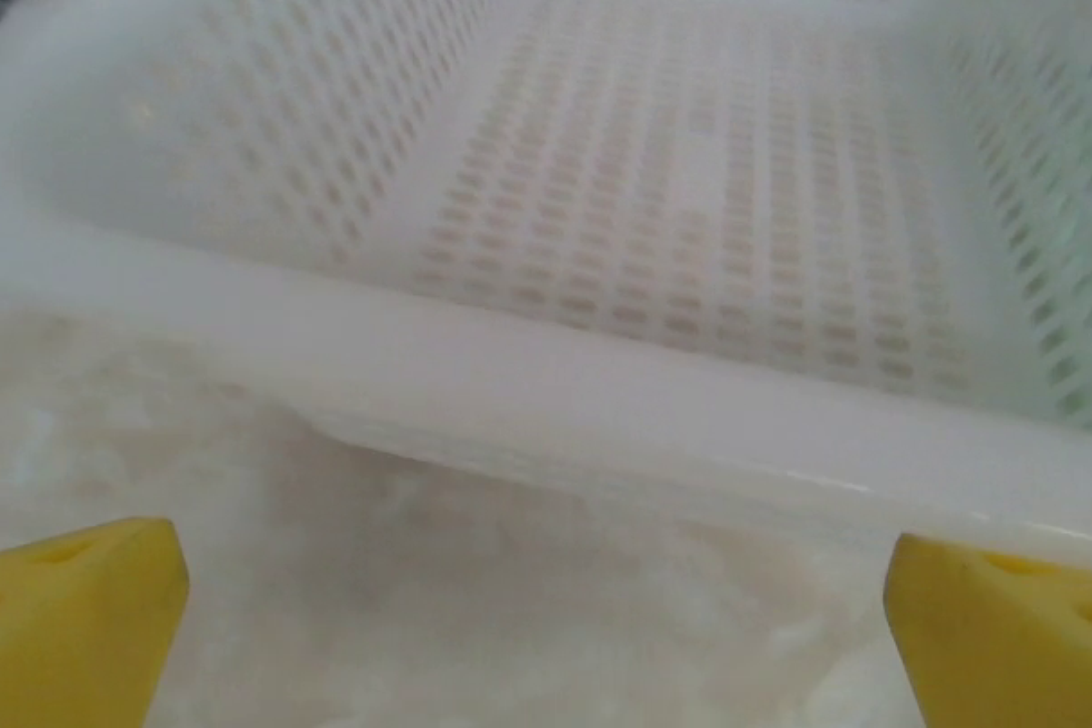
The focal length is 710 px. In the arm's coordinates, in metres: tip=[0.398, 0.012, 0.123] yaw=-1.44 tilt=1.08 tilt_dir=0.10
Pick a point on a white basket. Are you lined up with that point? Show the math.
White basket: pixel (539, 170)
Going straight down, the gripper lands at: (507, 684)
Offset right in the image ≈ 0.007 m
Offset up in the image ≈ 0.180 m
Image right, in the arm's axes = (cos(yaw), sin(yaw)) = (cos(-1.44), sin(-1.44)) = (0.130, -0.991)
Image up, in the arm's axes = (-sin(yaw), cos(yaw)) = (0.991, 0.130)
Move = offset right × image right + offset up × image up = 0.007 × (0.130, -0.991) + 0.180 × (0.991, 0.130) = (0.179, 0.016) m
Goal = tip + move = (0.398, 0.012) + (0.179, 0.016) = (0.577, 0.028) m
Length of the move = √(0.179² + 0.016²) = 0.180 m
Lined up (within 0.02 m)? 0.180 ≥ 0.02, so no
